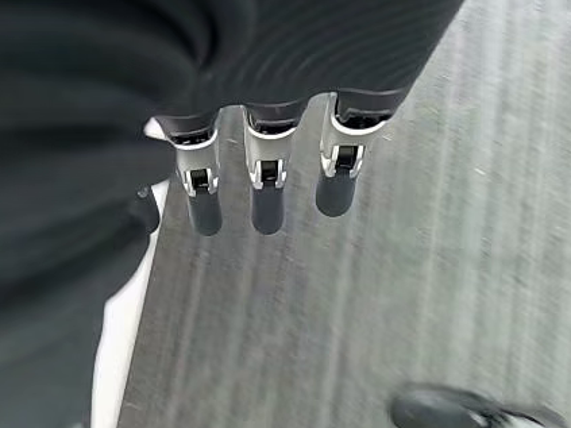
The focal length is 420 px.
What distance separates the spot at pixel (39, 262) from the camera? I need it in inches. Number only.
2.4
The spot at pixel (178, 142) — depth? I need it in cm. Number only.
13.0
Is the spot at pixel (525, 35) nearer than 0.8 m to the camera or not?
yes
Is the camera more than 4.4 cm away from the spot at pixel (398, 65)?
yes
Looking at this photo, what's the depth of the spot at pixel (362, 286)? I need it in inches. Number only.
25.0
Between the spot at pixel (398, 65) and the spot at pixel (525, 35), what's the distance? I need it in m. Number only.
0.646
